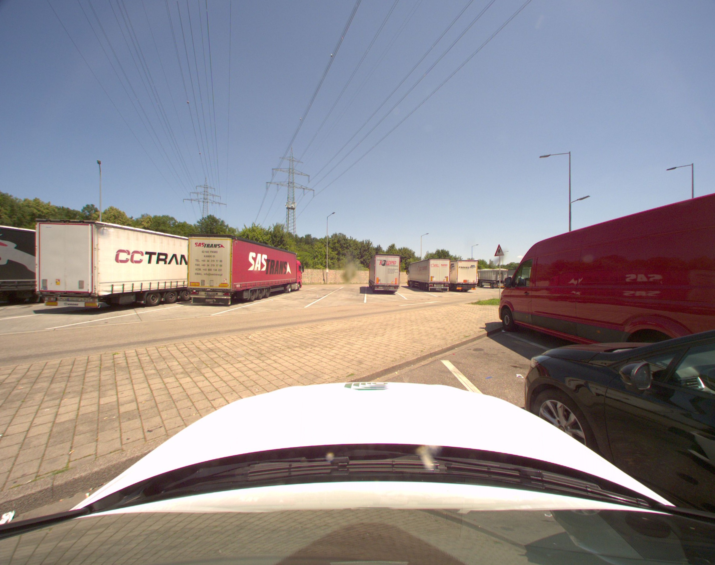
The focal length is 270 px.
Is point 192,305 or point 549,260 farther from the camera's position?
point 192,305

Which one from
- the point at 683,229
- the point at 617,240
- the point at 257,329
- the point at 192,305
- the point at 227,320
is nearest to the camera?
the point at 683,229

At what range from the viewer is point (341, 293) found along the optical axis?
27364mm

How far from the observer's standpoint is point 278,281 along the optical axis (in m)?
22.9

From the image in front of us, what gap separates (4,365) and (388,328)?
7794 millimetres

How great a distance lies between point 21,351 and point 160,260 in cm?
981

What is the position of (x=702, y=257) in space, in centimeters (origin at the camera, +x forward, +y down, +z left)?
(314, -27, -399)

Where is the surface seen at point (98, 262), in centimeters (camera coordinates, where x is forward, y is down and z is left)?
(1156, -79, 1143)

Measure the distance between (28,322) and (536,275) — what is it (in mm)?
17050

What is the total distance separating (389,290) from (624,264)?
2575 centimetres

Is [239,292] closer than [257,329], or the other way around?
[257,329]

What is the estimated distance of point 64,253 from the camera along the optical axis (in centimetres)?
1146

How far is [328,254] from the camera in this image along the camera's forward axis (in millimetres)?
52289

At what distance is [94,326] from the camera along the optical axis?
9.51 m

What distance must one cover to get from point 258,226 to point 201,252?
33.1m

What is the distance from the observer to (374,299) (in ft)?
70.9

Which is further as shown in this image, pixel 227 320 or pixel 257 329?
pixel 227 320

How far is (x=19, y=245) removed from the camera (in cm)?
1384

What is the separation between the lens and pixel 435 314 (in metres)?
11.0

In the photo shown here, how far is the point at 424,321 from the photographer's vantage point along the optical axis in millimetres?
9158

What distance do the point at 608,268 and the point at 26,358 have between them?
1075 cm

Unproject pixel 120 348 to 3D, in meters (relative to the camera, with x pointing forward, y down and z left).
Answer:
(5.93, 1.49, 5.36)

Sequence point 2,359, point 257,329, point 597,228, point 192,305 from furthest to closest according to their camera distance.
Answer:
point 192,305 > point 257,329 > point 2,359 > point 597,228
